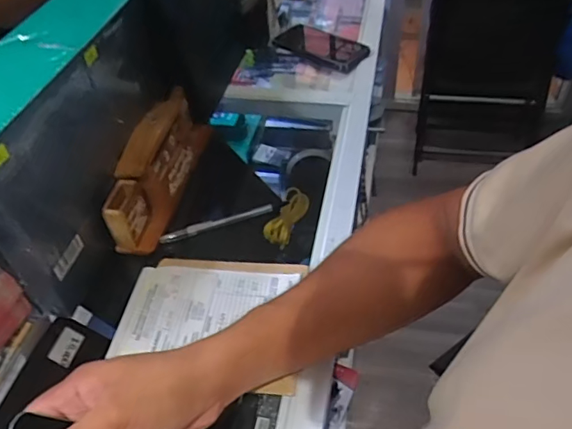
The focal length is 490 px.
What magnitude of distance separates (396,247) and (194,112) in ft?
1.603

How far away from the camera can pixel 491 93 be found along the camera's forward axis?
234.4cm

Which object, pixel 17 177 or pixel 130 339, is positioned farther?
pixel 130 339

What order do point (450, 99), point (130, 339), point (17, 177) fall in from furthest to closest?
point (450, 99), point (130, 339), point (17, 177)

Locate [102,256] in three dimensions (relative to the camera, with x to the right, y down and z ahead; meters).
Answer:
(-0.202, 0.046, 0.545)

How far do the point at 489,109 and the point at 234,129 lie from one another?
180.2cm

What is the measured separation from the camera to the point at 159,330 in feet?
1.505

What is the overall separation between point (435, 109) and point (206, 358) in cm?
209.3

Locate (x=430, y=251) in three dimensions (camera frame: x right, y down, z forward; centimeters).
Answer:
(11.9, 3.0, 40.8)

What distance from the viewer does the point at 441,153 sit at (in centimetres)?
236.1

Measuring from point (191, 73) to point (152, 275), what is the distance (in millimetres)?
358

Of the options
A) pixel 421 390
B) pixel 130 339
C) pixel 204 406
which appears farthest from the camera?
pixel 421 390

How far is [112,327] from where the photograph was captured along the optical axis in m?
0.569

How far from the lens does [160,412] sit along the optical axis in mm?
310

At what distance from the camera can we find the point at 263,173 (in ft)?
3.304

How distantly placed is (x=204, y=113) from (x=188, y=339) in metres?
0.445

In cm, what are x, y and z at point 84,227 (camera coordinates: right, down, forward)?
(-21.4, 1.4, 52.4)

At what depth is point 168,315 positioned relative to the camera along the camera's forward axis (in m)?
0.471

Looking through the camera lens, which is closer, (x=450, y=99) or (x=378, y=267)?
(x=378, y=267)

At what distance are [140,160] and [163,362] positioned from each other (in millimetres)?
270

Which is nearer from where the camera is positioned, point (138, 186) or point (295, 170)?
point (138, 186)

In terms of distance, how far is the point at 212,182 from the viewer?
0.825 m

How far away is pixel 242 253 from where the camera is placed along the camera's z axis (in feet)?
2.606
